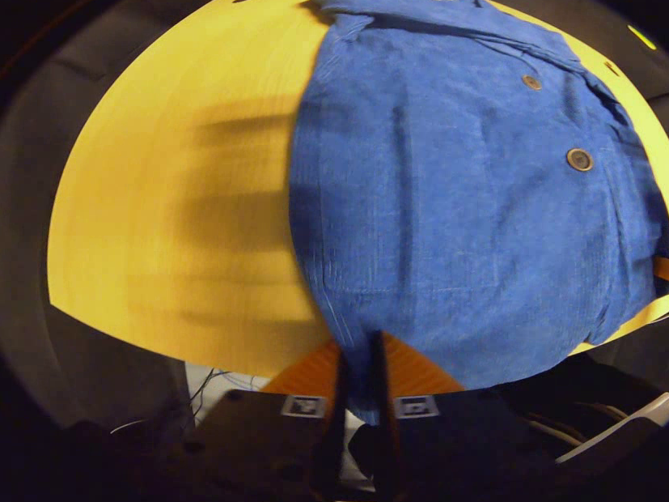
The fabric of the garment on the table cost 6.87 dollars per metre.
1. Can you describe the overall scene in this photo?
A wide-angle view looks down on a blue garment with round buttons lying on a yellow surface. Dark gripper fingers with orange parts and black-and-white square markers reach in from the bottom edge. The area around the surface is mostly dark, with some thin cables visible at the lower left.
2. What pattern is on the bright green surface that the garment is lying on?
The surface under the garment is yellow, not green, and it looks plain apart from shadows.
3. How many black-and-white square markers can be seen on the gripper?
There are two square markers on the gripper.
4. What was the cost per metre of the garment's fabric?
The fabric cost 6.87 dollars per metre.
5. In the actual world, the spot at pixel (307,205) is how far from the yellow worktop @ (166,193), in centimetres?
10.9cm
